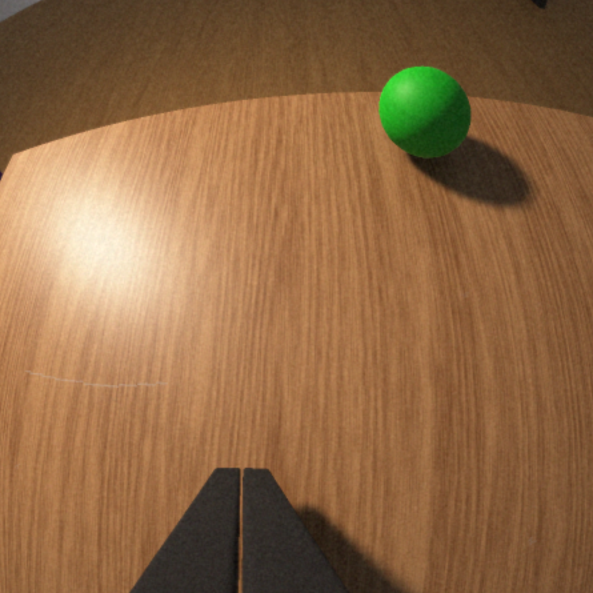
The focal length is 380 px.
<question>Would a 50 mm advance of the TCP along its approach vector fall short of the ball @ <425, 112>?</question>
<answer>No</answer>
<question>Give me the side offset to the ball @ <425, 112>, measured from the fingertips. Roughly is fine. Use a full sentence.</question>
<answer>The left/right gap between the gripper fingers and the ball @ <425, 112> measures 68 mm right.</answer>
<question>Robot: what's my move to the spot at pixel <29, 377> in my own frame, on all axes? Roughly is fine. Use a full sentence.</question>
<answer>The arm brings its fingertips to the spot at pixel <29, 377> by translating the gripper 93 mm left, 10 mm up and 47 mm forward.</answer>
